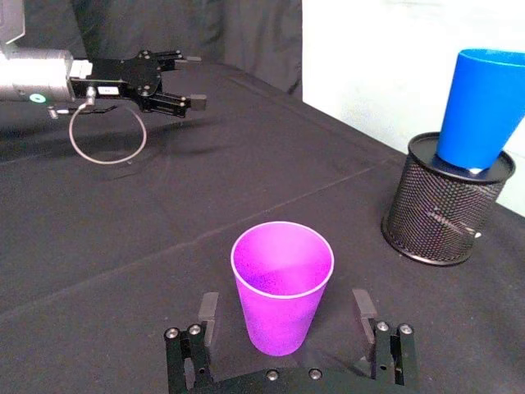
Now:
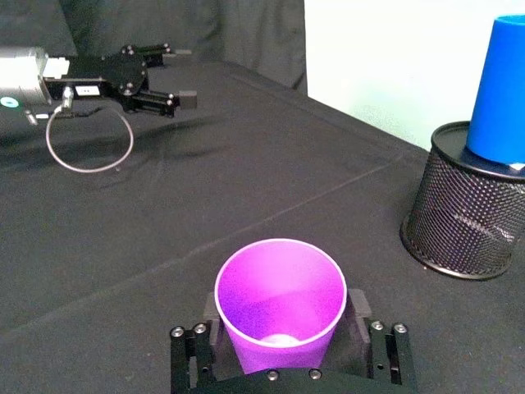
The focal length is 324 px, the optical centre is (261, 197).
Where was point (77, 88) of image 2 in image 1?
[99, 87]
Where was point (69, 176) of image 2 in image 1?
[86, 167]
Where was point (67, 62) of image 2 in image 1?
[90, 64]
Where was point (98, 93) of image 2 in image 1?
[117, 93]
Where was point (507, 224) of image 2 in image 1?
[468, 219]
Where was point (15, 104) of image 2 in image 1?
[43, 100]
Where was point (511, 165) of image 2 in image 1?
[470, 169]
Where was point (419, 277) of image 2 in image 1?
[395, 263]
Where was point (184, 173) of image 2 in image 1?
[190, 168]
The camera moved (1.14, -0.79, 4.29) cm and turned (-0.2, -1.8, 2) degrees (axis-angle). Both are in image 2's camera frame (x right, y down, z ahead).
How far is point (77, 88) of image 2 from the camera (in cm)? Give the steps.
In image 1: (99, 87)
Lens distortion: small
Corrected for the turn = (99, 87) rotated by (0.2, 1.8, -2) degrees = (108, 93)
Parallax in x = 108 − 77 = 31 px
Pixels from centre = 108 − 261 = -153 px
Depth = (focal length × move right − pixels from centre × move ahead) ÷ parallax = (324 × 1.14 − (-153) × 4.29) ÷ 31 = (369.36 − (-656.37)) ÷ 31 = 1025.73 ÷ 31 = 33.1 cm
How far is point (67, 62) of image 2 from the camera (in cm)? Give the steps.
In image 1: (90, 64)
Lens distortion: small
Corrected for the turn = (90, 64) rotated by (0.2, 1.8, -2) degrees = (98, 71)
Parallax in x = 98 − 67 = 31 px
Pixels from centre = 98 − 261 = -163 px
Depth = (focal length × move right − pixels from centre × move ahead) ÷ parallax = (324 × 1.14 − (-163) × 4.29) ÷ 31 = (369.36 − (-699.27)) ÷ 31 = 1068.63 ÷ 31 = 34.5 cm
